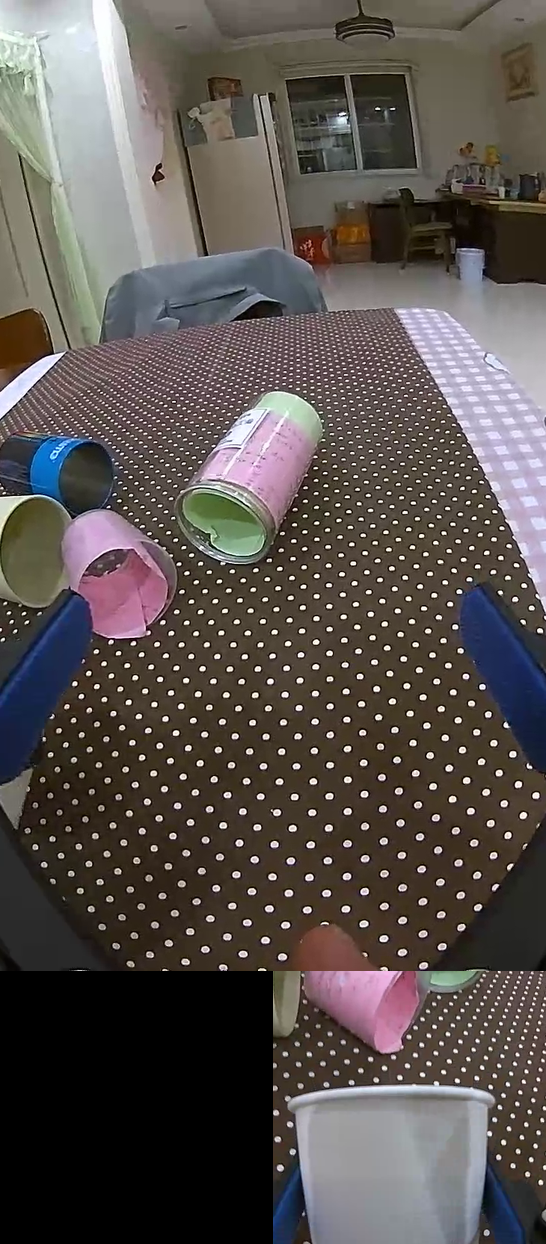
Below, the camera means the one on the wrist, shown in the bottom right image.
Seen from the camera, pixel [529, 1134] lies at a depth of 20.6cm.
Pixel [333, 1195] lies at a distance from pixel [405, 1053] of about 14.4cm.
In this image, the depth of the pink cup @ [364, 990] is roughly 16.7cm.
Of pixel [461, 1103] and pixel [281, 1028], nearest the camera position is pixel [461, 1103].
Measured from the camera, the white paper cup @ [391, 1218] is 8.6cm away.
